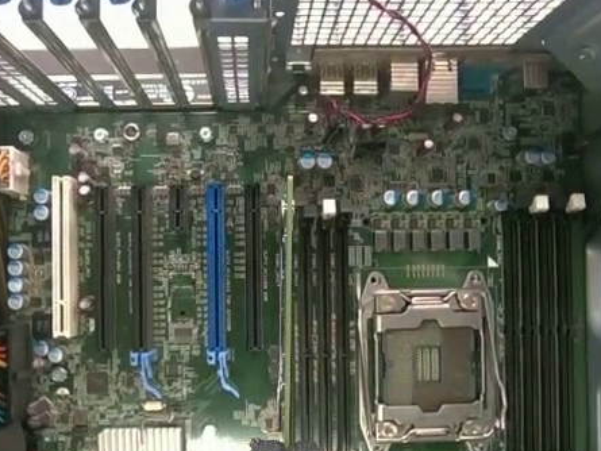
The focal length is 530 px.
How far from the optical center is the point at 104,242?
278 millimetres

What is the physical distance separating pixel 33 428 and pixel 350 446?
17.5 centimetres

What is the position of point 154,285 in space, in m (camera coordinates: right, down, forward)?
(-0.081, 0.033, 0.288)

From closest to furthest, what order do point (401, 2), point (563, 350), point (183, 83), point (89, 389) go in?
point (401, 2)
point (183, 83)
point (89, 389)
point (563, 350)

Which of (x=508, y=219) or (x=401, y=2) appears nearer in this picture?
(x=401, y=2)

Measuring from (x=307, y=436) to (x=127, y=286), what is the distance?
12.9 cm

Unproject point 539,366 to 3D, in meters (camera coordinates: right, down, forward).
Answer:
(0.133, 0.079, 0.302)

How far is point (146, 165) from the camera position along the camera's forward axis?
293mm

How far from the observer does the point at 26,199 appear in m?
0.284

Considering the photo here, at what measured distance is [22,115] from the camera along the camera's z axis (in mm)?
289

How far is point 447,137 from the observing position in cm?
31.0

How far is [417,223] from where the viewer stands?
303 millimetres

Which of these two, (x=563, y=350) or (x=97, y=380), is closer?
(x=97, y=380)

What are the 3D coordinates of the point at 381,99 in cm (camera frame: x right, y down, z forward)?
(4.3, -6.8, 29.6)

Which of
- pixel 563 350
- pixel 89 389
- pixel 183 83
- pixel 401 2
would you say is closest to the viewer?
pixel 401 2

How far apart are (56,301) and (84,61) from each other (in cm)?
12.3

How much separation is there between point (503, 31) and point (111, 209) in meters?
0.216

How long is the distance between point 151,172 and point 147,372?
0.109 m

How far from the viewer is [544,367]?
0.982 ft

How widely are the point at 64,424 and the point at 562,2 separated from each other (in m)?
0.314

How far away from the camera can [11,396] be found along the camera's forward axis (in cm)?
25.4

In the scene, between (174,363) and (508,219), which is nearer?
(174,363)

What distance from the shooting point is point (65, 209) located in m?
0.273
